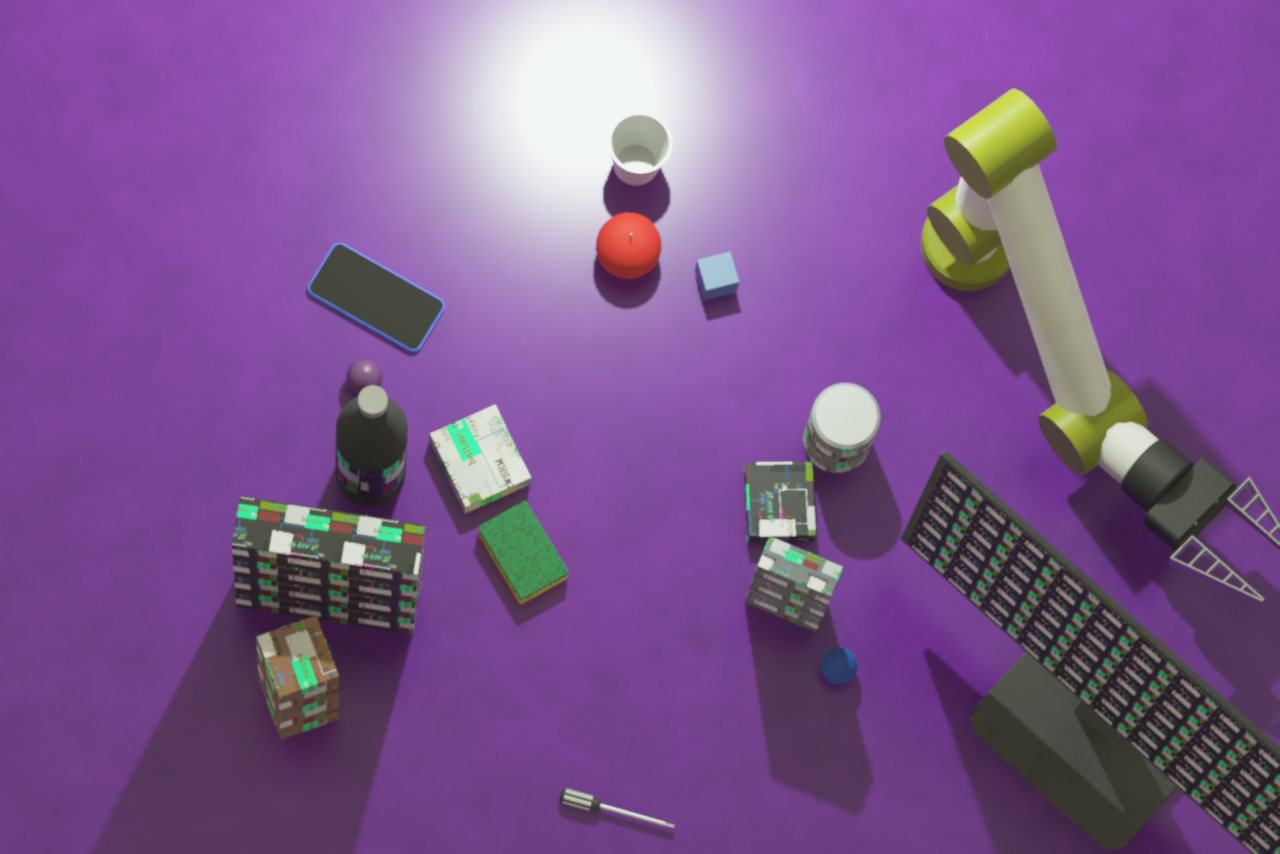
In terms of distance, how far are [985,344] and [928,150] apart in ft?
0.76

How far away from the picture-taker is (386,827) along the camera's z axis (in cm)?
520.2

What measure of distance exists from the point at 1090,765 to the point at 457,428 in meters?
0.78

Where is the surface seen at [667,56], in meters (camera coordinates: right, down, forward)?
(0.031, -0.415, 5.451)

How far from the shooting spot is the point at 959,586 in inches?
204.20

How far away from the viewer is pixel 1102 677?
5055 mm

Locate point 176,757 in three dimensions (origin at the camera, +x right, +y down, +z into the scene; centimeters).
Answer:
(-49.6, 35.4, 520.8)

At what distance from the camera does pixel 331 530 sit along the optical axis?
5.00 metres

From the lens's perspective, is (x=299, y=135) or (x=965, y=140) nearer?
(x=965, y=140)

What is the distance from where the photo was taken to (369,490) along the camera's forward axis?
17.139ft

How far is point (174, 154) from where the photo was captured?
212.00 inches

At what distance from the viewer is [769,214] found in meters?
5.41

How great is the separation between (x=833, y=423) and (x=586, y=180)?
41.7 centimetres

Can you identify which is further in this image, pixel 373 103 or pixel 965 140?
pixel 373 103

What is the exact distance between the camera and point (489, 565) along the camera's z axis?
5285 millimetres

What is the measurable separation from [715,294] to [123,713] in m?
0.80
